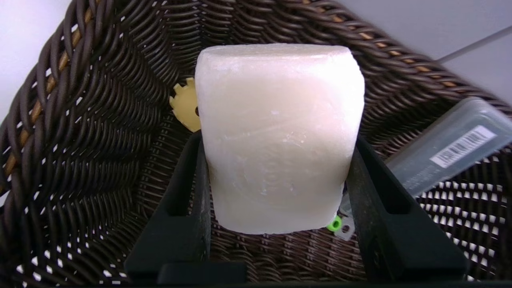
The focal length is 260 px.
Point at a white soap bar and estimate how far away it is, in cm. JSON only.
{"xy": [281, 90], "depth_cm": 8.4}
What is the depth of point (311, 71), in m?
0.082
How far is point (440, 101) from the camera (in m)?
0.168
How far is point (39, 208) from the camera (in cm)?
12.0
